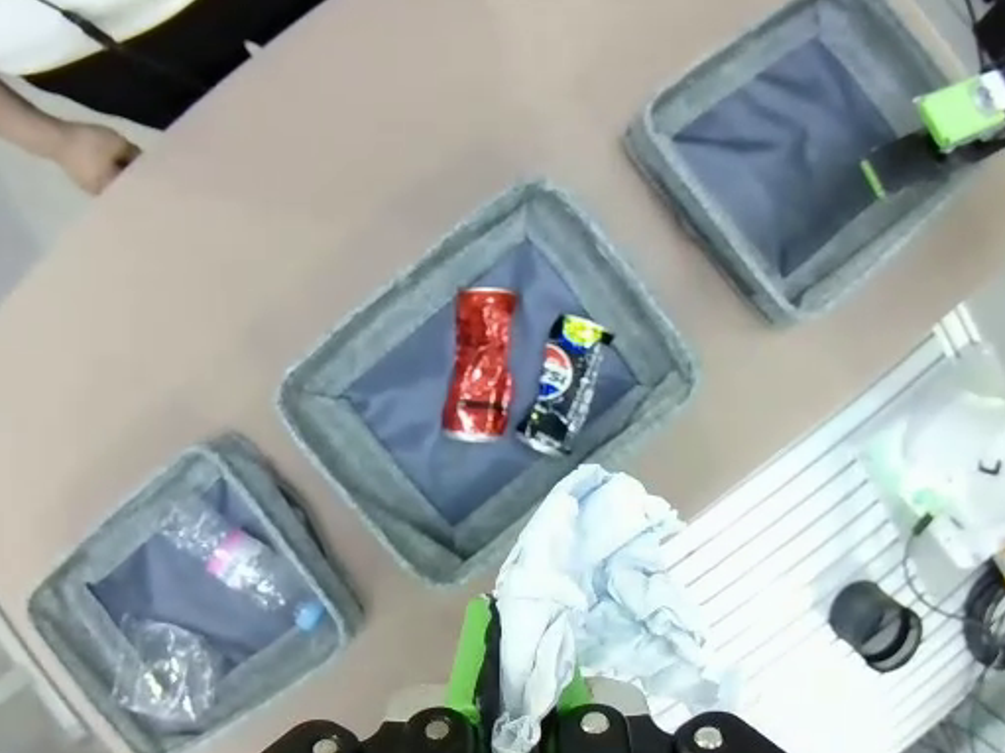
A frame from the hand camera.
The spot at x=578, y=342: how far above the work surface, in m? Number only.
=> 0.052
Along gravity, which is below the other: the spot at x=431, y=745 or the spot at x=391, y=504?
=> spot at x=391, y=504
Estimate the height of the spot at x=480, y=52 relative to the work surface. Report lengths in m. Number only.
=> 0.000
